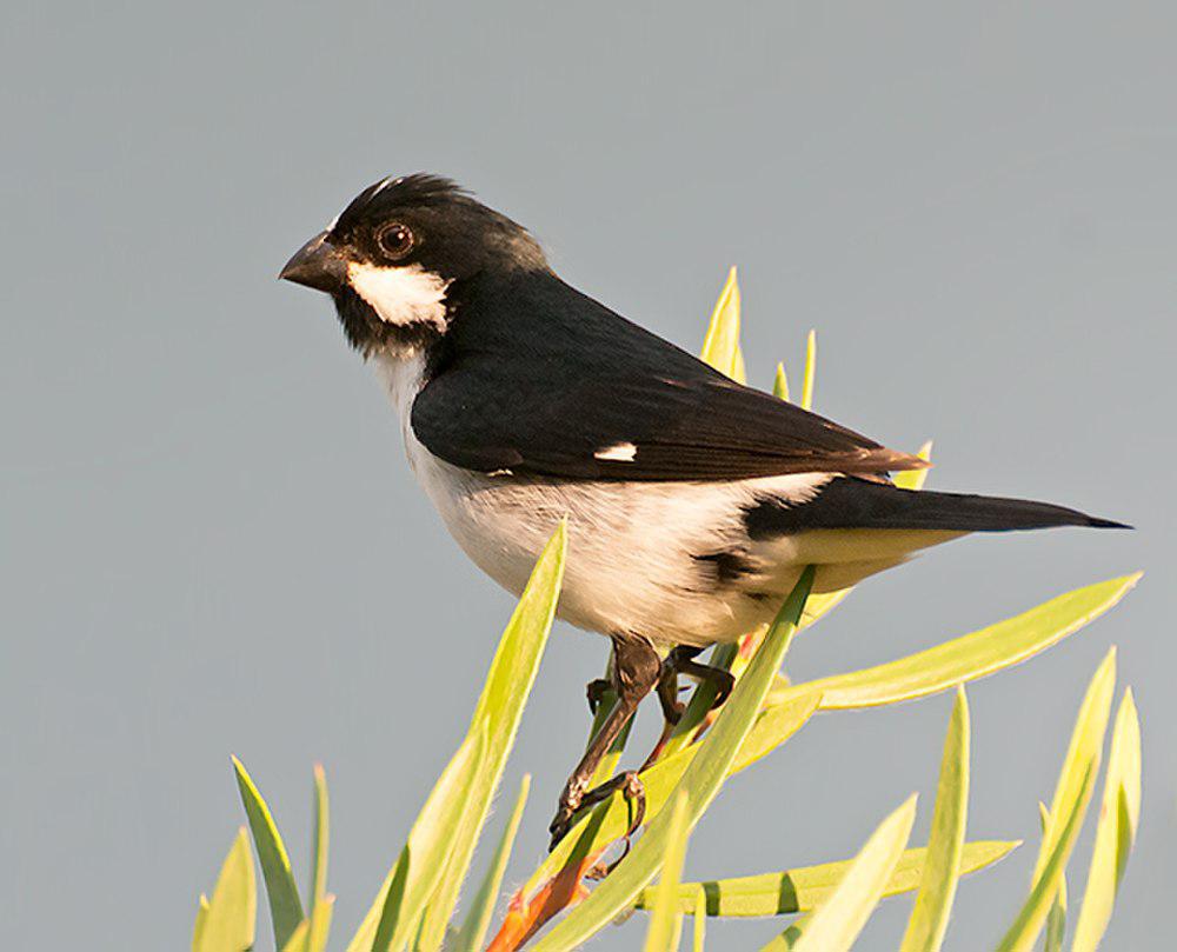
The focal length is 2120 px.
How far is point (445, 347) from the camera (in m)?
0.330
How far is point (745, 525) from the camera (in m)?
0.277
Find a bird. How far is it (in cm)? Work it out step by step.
Pixel: (609, 450)
Edge pixels: (303, 250), (826, 591)
Span in pixels = sqrt((826 - 303)^2 + (591 - 250)^2) = 624 px
Actual span: about 8.5 cm
Depth = focal length * actual span / span in pixels = 2120 * 8.5 / 624 = 28.9 cm
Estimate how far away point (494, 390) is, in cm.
30.7
